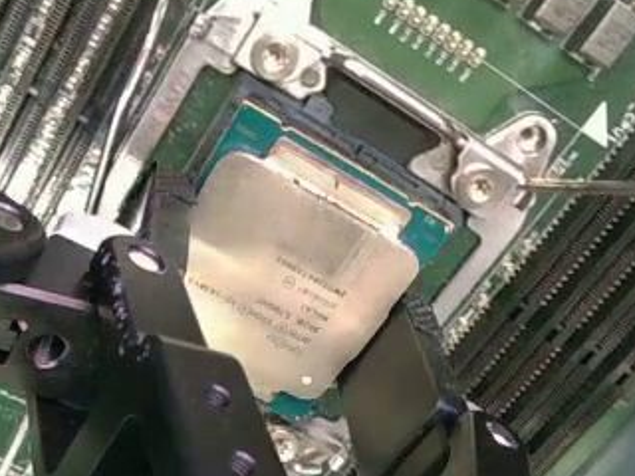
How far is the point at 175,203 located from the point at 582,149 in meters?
0.08

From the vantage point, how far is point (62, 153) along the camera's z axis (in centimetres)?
14.9

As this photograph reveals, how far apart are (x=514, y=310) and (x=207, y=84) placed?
7.9cm

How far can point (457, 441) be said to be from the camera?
0.400 ft

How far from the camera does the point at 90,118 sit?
0.15 m

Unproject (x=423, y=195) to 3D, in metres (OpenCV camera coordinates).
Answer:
(0.020, -0.008, 0.157)

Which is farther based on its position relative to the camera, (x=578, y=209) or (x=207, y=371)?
(x=578, y=209)

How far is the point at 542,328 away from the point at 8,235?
116 millimetres

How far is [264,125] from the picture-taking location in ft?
0.48

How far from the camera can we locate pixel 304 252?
15.0cm

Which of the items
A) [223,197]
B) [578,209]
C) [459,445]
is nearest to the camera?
[459,445]

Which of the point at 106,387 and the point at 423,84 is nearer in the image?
the point at 106,387

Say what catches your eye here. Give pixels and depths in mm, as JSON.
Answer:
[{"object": "socket", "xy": [262, 40], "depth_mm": 143}, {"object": "CPU", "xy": [302, 260], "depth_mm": 151}]

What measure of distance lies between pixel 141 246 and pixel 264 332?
4.5cm

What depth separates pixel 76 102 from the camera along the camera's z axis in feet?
0.48

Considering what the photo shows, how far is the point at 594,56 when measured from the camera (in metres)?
0.15

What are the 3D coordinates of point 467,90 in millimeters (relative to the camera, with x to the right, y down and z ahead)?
(28, -27, 155)

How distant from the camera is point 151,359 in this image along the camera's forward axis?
0.09 metres
